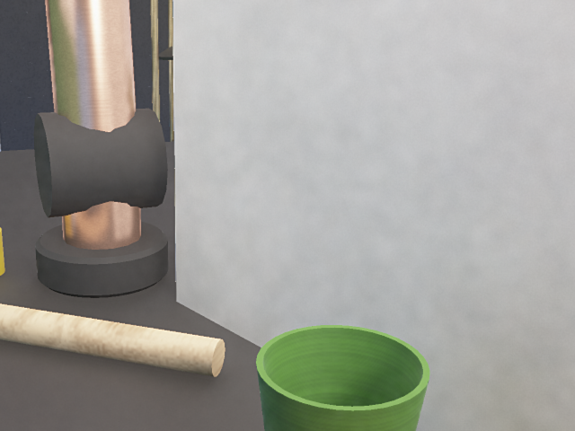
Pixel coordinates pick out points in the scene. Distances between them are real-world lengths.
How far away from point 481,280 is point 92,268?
13.06 inches

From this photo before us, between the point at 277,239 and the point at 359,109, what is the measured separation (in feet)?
0.387

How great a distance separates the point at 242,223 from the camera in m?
0.532

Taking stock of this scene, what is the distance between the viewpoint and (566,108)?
0.342 metres

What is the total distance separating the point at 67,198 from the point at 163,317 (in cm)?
12.0

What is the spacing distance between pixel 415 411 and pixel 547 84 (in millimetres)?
161

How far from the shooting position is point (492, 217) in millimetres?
381

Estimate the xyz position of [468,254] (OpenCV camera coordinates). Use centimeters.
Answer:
(9.6, 2.1, 39.6)

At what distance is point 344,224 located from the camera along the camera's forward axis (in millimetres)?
458

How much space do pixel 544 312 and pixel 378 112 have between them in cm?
14.0

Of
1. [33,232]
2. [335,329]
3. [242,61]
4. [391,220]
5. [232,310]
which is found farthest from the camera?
[33,232]

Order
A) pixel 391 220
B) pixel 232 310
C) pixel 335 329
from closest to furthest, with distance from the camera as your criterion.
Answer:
1. pixel 335 329
2. pixel 391 220
3. pixel 232 310

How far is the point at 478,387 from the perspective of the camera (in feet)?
1.336

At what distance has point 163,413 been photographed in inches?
17.99

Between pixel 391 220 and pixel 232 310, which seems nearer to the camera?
pixel 391 220

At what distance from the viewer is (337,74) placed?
1.443 ft

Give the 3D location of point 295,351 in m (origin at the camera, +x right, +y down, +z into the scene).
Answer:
(0.004, 0.067, 0.370)

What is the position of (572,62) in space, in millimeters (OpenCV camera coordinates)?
(128, -69, 336)

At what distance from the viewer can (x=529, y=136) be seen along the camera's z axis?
358 millimetres

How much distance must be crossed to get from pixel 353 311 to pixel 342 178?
0.274 ft

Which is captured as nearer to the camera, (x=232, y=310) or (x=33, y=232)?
(x=232, y=310)

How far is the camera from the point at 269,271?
1.702 feet
